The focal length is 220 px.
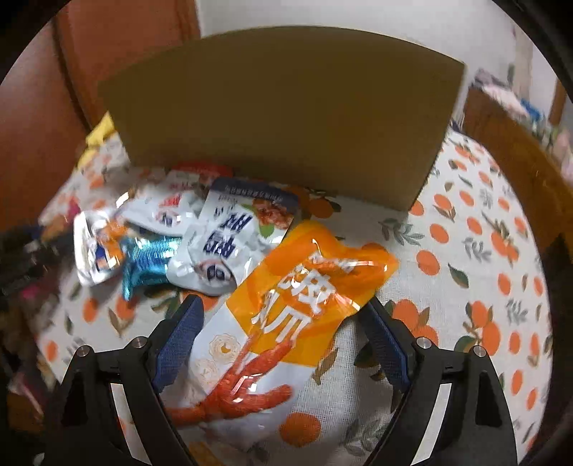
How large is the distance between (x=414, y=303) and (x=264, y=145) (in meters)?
0.149

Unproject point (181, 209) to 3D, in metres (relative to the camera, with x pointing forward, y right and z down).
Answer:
(0.147, -0.072, -0.021)

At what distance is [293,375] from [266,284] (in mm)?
49

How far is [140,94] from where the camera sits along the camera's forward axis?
130mm

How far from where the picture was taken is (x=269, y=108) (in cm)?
12.3

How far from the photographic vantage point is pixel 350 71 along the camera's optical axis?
0.287 feet

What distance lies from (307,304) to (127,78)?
0.221m

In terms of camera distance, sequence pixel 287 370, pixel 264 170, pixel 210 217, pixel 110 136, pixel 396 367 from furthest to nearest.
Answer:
pixel 110 136 → pixel 264 170 → pixel 210 217 → pixel 287 370 → pixel 396 367

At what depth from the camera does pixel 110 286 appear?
0.130m

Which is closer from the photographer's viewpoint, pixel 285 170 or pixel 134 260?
pixel 134 260

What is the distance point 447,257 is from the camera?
13.1 centimetres

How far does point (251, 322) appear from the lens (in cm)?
10.2

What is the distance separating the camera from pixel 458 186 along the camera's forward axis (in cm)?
17.6

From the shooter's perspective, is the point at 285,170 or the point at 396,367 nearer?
the point at 396,367

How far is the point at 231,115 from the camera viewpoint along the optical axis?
0.135 metres

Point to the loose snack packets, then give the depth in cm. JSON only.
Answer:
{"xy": [201, 229], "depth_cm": 13.7}

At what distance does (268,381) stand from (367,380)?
0.053 meters

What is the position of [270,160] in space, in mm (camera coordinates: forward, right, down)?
(162, -8, -60)
